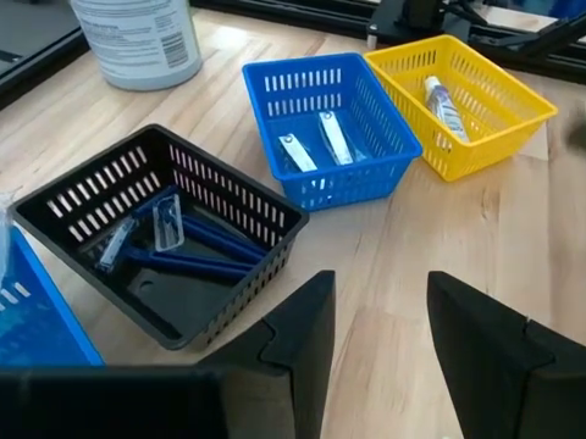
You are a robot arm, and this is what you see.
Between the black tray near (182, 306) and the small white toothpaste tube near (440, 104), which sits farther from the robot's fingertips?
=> The small white toothpaste tube
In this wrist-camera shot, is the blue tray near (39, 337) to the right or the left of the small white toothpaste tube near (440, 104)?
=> Left
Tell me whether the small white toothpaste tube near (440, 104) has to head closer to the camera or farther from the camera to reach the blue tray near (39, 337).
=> Closer
